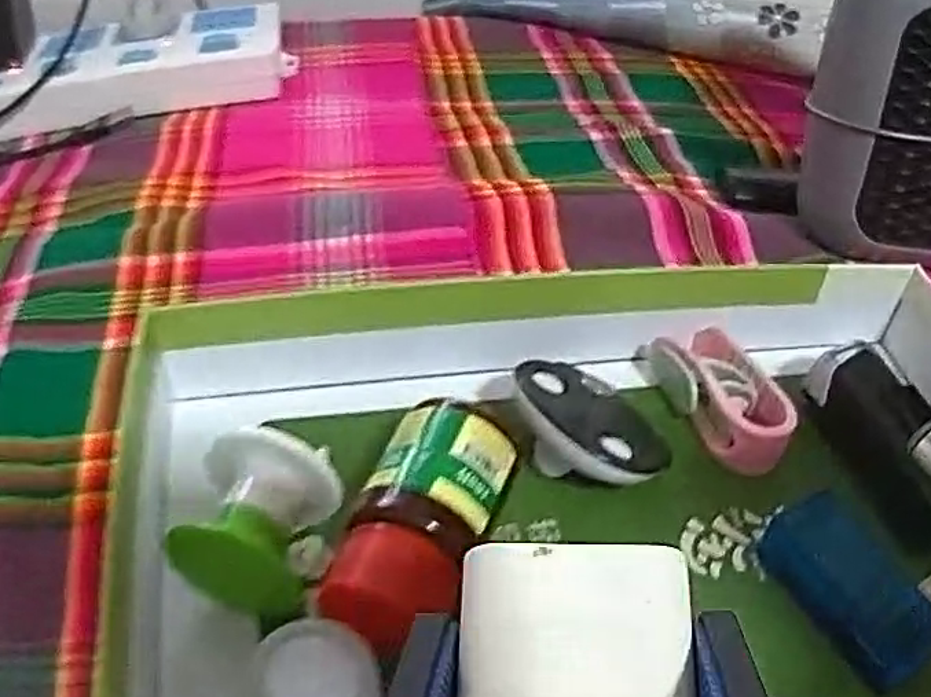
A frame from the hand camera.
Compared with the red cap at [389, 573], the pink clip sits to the right in the photo.
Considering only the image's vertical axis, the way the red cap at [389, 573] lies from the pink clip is down.
